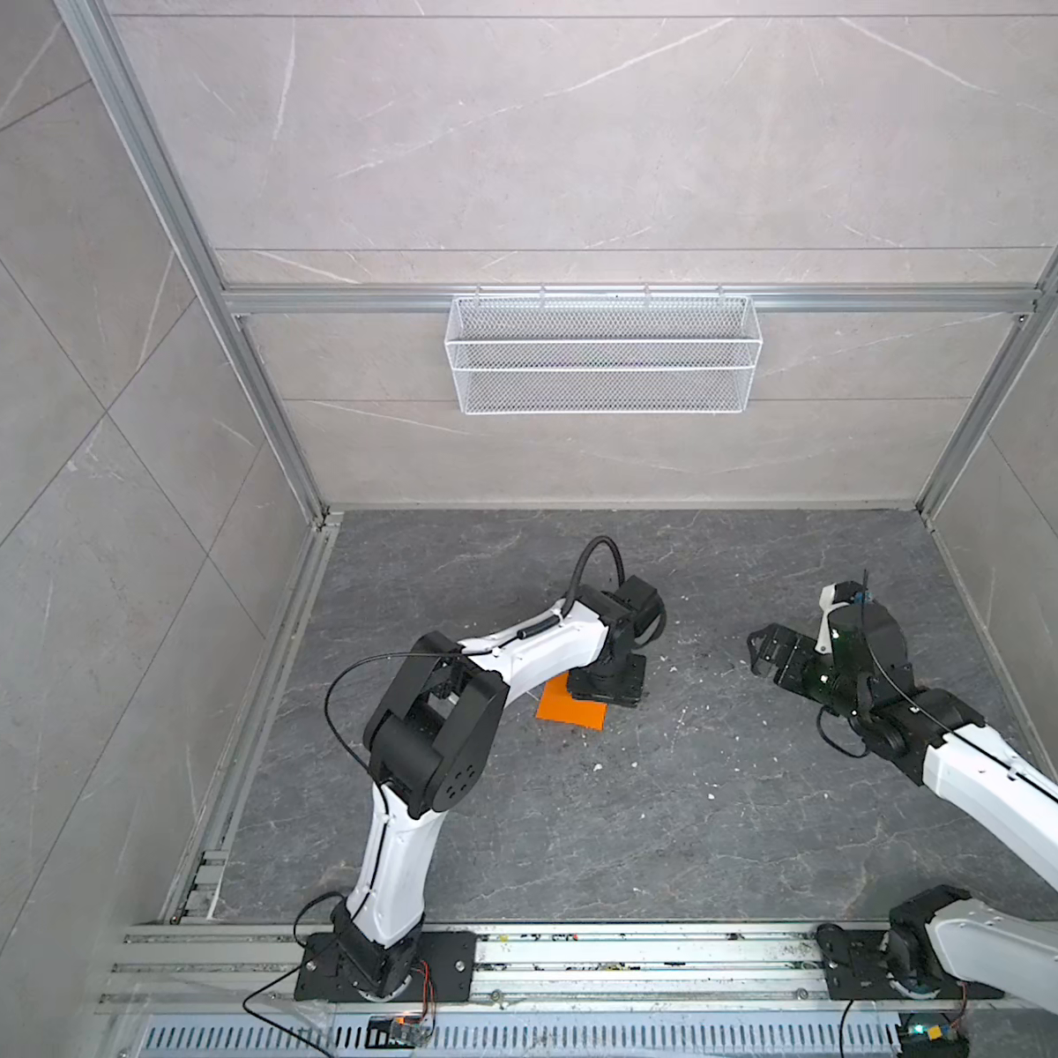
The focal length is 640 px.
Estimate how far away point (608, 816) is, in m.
0.865
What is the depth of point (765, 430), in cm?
114.5
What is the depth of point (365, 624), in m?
1.063
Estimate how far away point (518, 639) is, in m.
0.589
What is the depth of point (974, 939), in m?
0.589
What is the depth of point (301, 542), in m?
1.250
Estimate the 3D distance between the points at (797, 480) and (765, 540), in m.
0.146
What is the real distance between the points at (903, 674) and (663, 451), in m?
0.651
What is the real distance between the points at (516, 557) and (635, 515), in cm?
24.4
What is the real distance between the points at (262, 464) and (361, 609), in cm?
29.9
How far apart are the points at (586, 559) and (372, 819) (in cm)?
35.7
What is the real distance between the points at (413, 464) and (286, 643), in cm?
38.3
